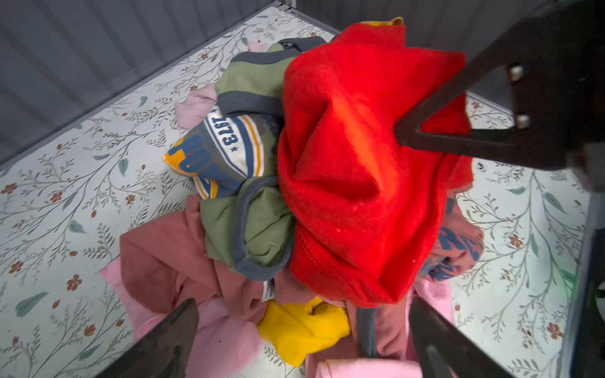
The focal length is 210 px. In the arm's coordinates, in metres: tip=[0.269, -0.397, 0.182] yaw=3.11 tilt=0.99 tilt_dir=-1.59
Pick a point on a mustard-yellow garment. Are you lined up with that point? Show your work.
Mustard-yellow garment: at (303, 328)
Spot straight below the gripper: (302, 316)
Error right in the picture: about 0.000 m
Error up in the picture: about -0.009 m
Picture right, in the arm's axes = (cos(yaw), sin(yaw)) = (cos(3.11), sin(3.11)) = (-1.000, 0.032)
Picture up, in the arm's axes = (-sin(yaw), cos(yaw)) = (-0.032, -1.000)
Move = error right * picture right + error up * picture up = 0.000 * (-1.000, 0.032) + (-0.009) * (-0.032, -1.000) = (0.000, 0.009) m
Goal = tip + move = (0.269, -0.397) + (0.000, 0.009) = (0.269, -0.388) m
Distance to move = sqrt(0.000^2 + 0.009^2) = 0.009 m
Lined up (within 0.02 m)? 0.009 < 0.02, so yes
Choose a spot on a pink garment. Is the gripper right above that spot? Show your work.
Pink garment: at (227, 341)
Spot straight below the gripper: (302, 316)
Error right in the picture: about -0.074 m
Error up in the picture: about -0.019 m
Picture right, in the arm's axes = (cos(yaw), sin(yaw)) = (cos(3.11), sin(3.11)) = (-1.000, 0.032)
Picture up, in the arm's axes = (-sin(yaw), cos(yaw)) = (-0.032, -1.000)
Move = error right * picture right + error up * picture up = -0.074 * (-1.000, 0.032) + (-0.019) * (-0.032, -1.000) = (0.075, 0.017) m
Goal = tip + move = (0.269, -0.397) + (0.075, 0.017) = (0.344, -0.380) m
Distance to move = sqrt(0.075^2 + 0.017^2) = 0.077 m
Lined up (within 0.02 m)? 0.077 >= 0.02, so no
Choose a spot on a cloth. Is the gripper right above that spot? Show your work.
Cloth: at (364, 189)
Spot straight below the gripper: (302, 316)
Error right in the picture: about 0.040 m
Error up in the picture: about 0.064 m
Picture right, in the arm's axes = (cos(yaw), sin(yaw)) = (cos(3.11), sin(3.11)) = (-1.000, 0.032)
Picture up, in the arm's axes = (-sin(yaw), cos(yaw)) = (-0.032, -1.000)
Move = error right * picture right + error up * picture up = 0.040 * (-1.000, 0.032) + 0.064 * (-0.032, -1.000) = (-0.042, -0.063) m
Goal = tip + move = (0.269, -0.397) + (-0.042, -0.063) = (0.227, -0.460) m
Distance to move = sqrt((-0.042)^2 + (-0.063)^2) = 0.076 m
Lined up (within 0.02 m)? 0.076 >= 0.02, so no
